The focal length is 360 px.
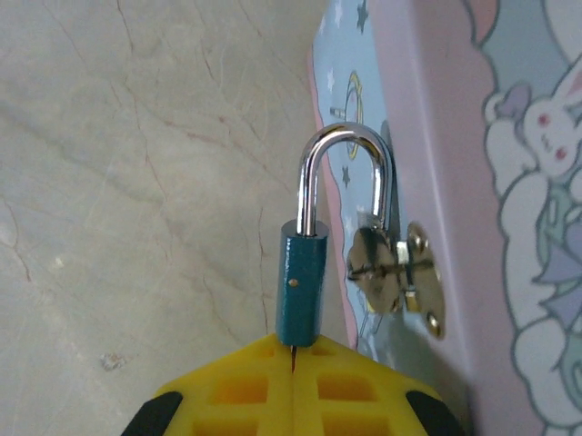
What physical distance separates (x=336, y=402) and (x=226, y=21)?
12.7cm

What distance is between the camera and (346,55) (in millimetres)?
98

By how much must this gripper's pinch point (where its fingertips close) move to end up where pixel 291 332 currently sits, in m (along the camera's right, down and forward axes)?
(0.000, -0.010, -0.015)

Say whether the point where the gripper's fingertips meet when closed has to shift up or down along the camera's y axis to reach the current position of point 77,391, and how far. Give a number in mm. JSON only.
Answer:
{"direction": "down", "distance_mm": 21}

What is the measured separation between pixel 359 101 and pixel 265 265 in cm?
6.4

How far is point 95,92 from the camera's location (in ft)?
0.394

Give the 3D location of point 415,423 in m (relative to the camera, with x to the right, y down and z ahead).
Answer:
(0.020, 0.032, 0.055)

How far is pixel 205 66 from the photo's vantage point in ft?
0.415

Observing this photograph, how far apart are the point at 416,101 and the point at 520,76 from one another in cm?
1.9

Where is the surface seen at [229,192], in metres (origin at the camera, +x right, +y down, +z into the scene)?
(-0.020, -0.010, 0.126)

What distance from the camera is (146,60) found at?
123mm

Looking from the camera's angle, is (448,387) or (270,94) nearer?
(448,387)

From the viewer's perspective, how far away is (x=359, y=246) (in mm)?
81

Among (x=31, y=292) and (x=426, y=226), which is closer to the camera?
(x=426, y=226)

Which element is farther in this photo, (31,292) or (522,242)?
(31,292)

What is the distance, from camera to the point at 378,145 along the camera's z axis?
0.074 metres

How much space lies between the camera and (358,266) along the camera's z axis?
8.1cm

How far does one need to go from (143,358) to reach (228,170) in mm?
70

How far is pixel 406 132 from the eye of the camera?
6.6 centimetres

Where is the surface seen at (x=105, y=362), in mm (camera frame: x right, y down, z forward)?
(-59, 47, 116)

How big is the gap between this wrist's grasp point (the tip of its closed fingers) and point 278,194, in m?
0.057

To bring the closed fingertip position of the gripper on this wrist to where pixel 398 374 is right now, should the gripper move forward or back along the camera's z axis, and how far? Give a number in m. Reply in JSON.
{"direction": "back", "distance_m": 0.023}

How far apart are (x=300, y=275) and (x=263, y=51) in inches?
3.65

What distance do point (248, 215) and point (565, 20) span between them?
0.313ft

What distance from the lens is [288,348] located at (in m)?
0.081
